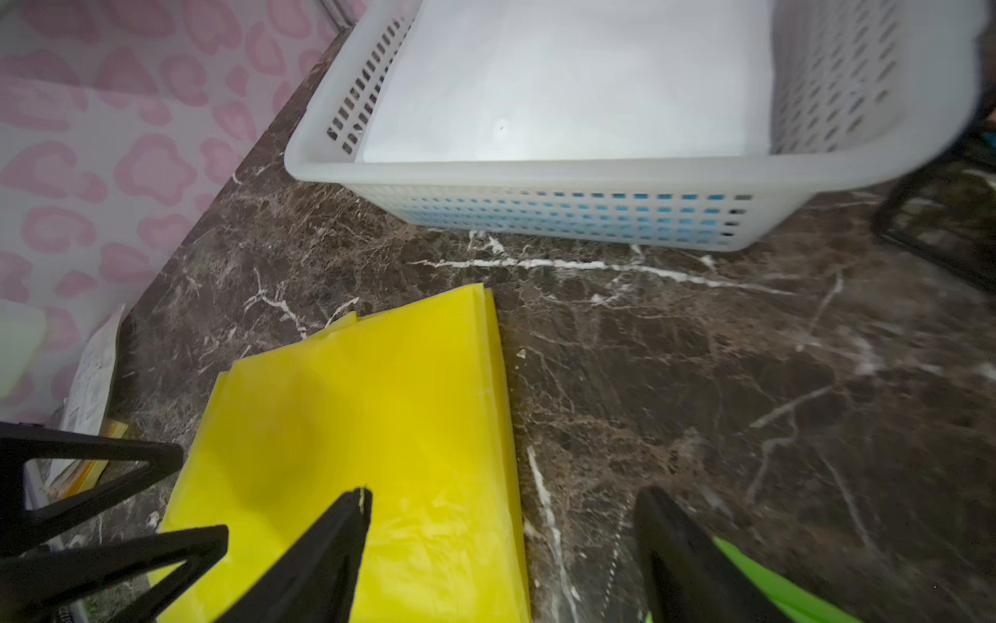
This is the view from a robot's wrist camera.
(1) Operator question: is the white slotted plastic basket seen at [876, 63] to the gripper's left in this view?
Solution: No
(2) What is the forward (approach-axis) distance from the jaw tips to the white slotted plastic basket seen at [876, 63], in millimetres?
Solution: 106 millimetres
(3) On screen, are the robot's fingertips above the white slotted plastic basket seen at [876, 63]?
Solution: No
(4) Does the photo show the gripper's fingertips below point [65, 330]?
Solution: Yes
